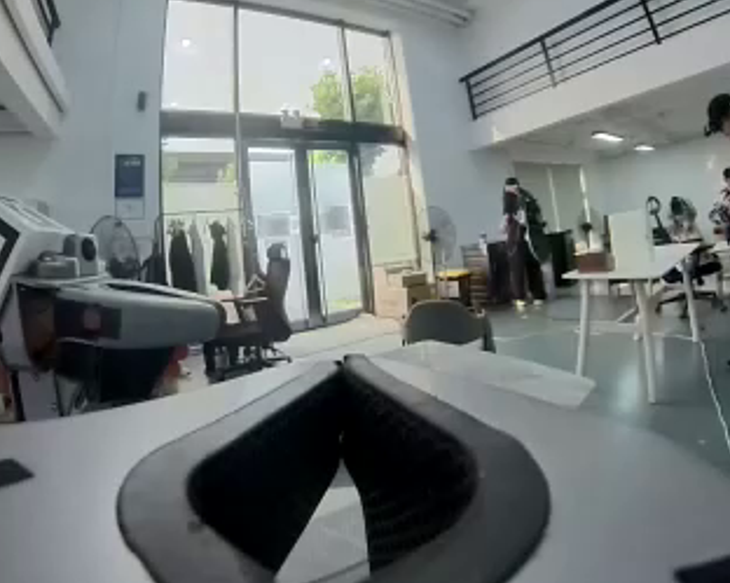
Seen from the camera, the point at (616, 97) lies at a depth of 330.0 cm.
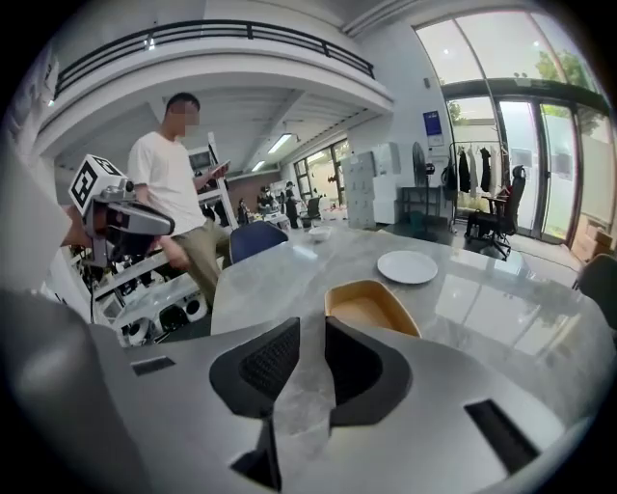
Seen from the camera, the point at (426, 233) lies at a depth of 197.3 cm.
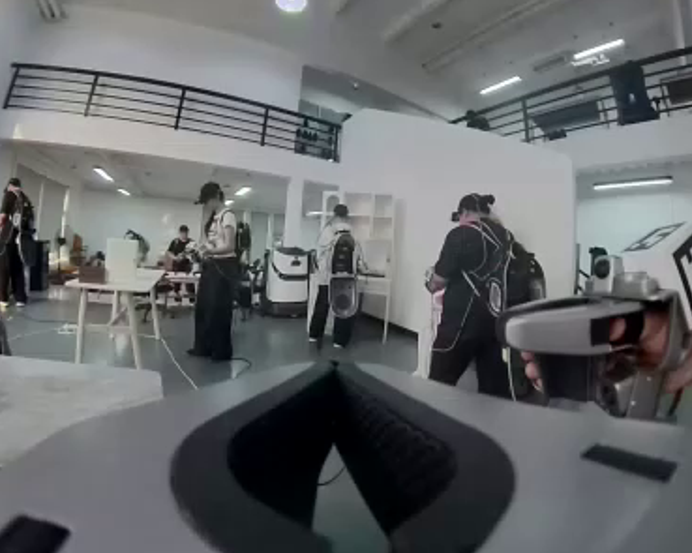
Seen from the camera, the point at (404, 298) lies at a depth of 368.7 cm.
